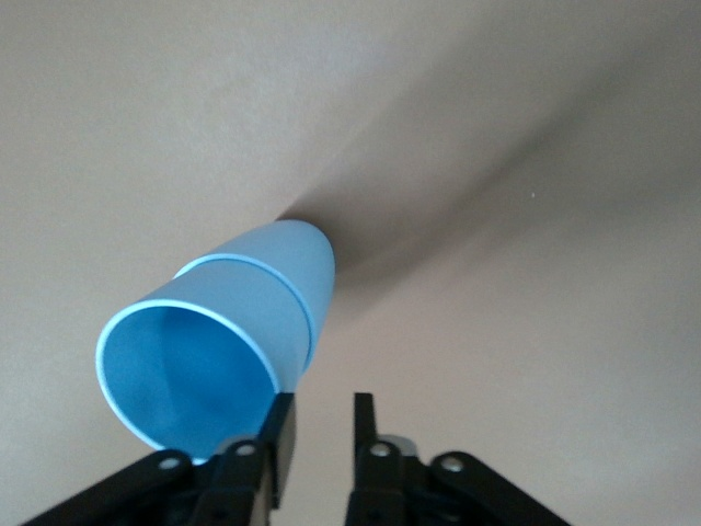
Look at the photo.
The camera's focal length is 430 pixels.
Question: How far into the scene is the point at column 157, row 69, counting from the camera? Answer in cm. Round it. Number only.
Answer: 26

Question: Which has more distance from the camera: the point at column 191, row 455 or the point at column 473, row 129?
Answer: point at column 473, row 129

Question: Of the two, the point at column 29, row 216 and the point at column 342, row 464, which one is farther back?
Answer: point at column 342, row 464

Question: What depth does the camera see the point at column 483, row 382 at? Answer in cm. Round it. Number only.
Answer: 33

